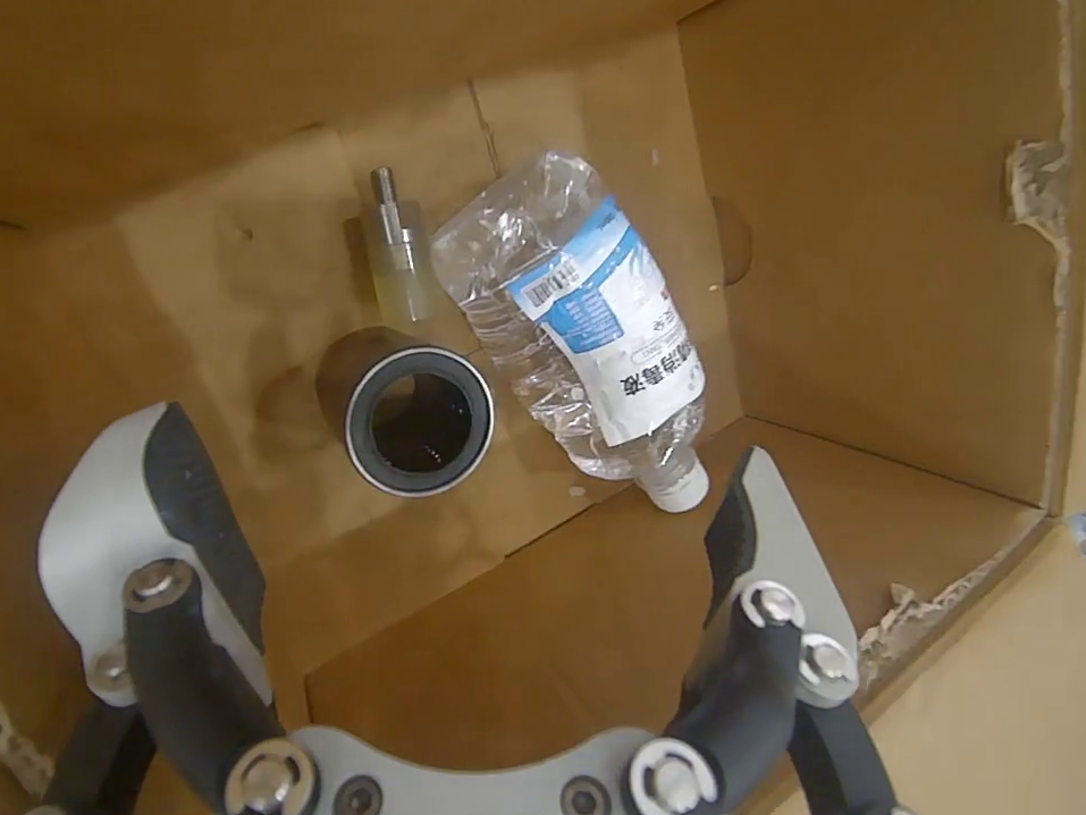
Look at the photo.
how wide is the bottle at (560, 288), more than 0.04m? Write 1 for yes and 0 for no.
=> 1
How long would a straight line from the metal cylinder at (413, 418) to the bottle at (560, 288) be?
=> ~0.073m.
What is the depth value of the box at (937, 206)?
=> ~0.190m.
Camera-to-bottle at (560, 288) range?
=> ~0.199m.
